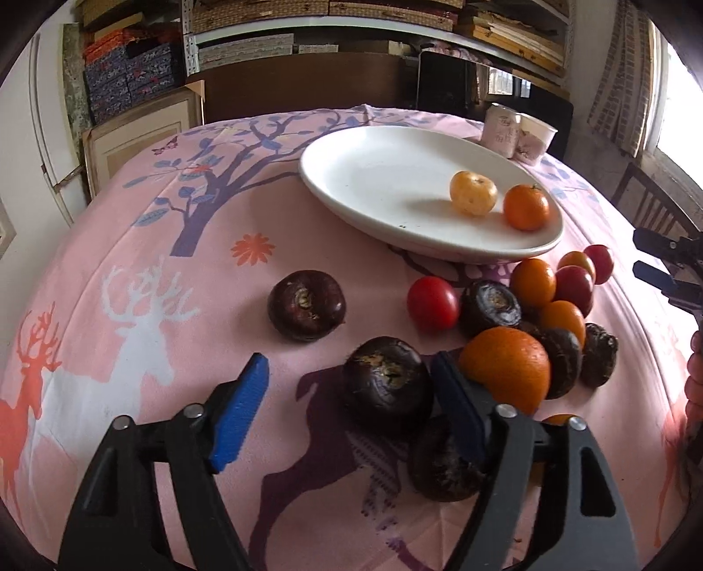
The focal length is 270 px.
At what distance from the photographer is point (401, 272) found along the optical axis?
17.8 centimetres

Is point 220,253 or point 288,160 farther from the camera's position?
point 288,160

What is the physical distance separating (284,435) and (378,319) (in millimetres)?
81

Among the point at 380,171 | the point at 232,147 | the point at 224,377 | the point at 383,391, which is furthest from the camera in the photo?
the point at 232,147

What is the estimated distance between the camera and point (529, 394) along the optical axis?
0.09 meters

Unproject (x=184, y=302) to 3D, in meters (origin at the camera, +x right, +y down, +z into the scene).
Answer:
(-0.106, 0.009, 0.153)

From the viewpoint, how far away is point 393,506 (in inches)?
3.48

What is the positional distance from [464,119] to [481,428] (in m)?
0.68

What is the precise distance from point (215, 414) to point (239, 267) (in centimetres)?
12.1

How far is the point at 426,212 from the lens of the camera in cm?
21.6

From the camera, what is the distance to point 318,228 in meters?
0.20

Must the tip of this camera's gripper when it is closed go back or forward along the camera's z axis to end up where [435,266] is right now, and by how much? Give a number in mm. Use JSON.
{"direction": "forward", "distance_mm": 52}

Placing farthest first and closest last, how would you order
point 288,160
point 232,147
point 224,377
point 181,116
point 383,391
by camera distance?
point 181,116 → point 232,147 → point 288,160 → point 224,377 → point 383,391

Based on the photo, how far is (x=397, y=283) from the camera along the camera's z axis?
6.74 inches

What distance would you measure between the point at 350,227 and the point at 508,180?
215mm

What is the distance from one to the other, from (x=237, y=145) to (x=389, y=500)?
1.405 ft

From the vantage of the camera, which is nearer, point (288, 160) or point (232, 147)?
point (288, 160)

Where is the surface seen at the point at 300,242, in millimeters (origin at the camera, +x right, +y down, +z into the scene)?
(-34, -34, 192)

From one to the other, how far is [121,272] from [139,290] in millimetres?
38

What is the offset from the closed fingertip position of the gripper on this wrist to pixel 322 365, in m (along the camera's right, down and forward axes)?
(-0.013, 0.004, 0.003)

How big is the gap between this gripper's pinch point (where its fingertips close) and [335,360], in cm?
0.8

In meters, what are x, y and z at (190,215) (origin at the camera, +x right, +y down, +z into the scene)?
(-0.148, -0.069, 0.216)

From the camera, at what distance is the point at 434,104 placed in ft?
2.90

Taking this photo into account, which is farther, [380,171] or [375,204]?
[380,171]

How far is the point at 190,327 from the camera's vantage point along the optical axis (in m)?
0.14

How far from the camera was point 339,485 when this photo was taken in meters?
0.10

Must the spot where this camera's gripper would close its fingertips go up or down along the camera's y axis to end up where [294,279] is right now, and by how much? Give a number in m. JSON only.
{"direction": "up", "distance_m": 0.040}
